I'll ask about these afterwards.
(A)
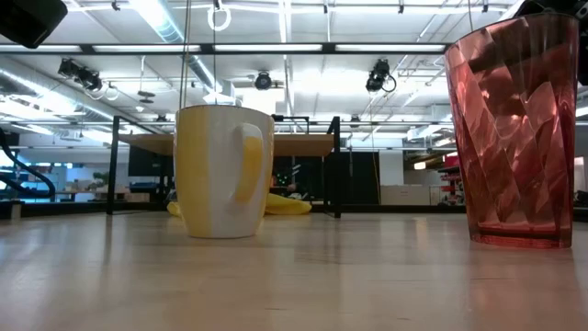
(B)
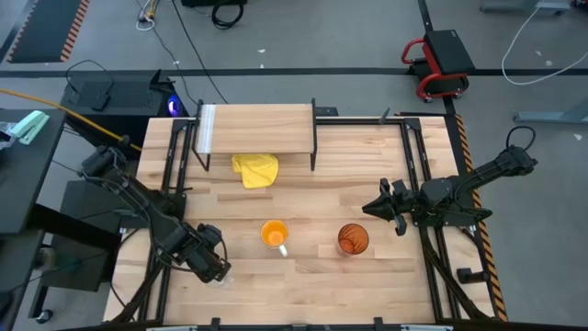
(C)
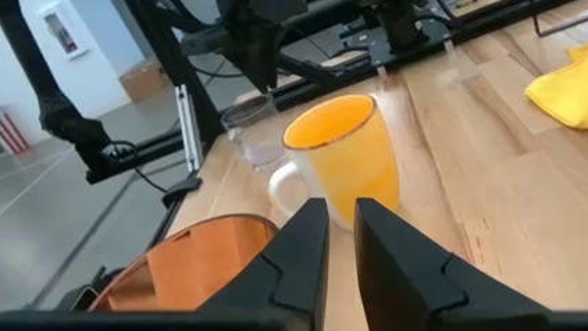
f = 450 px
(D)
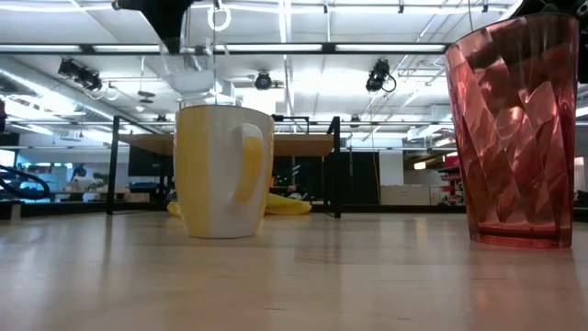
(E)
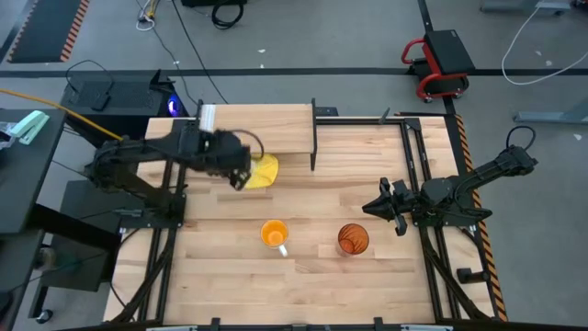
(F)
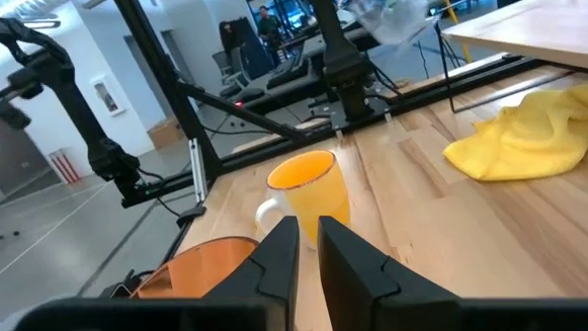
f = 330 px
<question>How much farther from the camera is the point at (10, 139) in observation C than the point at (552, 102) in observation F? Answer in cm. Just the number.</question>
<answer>461.8</answer>
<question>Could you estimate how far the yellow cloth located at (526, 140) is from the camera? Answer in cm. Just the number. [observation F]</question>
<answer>42.5</answer>
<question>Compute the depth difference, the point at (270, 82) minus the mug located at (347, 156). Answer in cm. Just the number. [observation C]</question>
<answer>21.4</answer>
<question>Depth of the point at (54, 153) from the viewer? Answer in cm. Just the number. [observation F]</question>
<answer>473.9</answer>
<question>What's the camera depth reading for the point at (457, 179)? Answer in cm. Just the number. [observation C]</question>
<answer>41.2</answer>
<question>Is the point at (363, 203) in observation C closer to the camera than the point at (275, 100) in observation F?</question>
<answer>Yes</answer>
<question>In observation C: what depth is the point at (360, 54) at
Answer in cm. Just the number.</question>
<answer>80.6</answer>
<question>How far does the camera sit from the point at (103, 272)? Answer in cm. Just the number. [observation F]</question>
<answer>230.7</answer>
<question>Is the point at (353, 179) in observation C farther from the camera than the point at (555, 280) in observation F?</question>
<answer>Yes</answer>
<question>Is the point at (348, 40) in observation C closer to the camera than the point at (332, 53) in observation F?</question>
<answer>No</answer>
